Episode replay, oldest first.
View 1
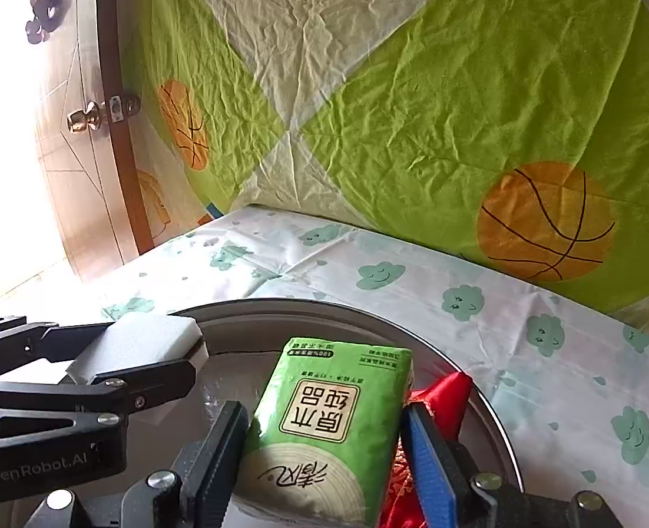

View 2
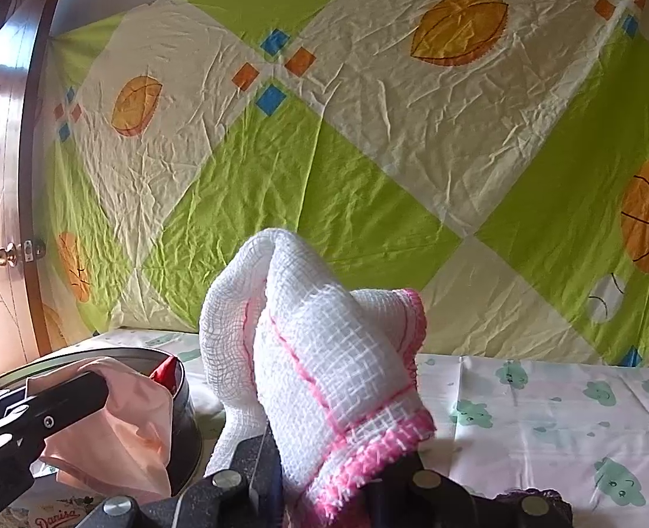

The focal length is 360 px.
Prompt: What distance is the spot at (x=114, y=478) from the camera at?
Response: 12.9cm

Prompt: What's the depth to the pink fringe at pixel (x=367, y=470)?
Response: 6.1cm

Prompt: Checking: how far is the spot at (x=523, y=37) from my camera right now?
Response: 36.0cm

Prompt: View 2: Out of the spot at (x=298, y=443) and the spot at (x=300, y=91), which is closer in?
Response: the spot at (x=298, y=443)

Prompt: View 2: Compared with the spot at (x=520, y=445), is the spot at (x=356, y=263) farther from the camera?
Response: yes

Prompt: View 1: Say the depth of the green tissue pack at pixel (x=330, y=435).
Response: 9.7cm

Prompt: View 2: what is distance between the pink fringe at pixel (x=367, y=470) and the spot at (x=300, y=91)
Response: 49.9cm

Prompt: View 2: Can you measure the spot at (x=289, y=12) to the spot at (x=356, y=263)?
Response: 40.2cm

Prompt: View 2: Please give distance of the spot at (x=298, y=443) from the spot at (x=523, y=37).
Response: 52.6cm

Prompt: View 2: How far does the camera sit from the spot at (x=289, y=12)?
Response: 45.7cm

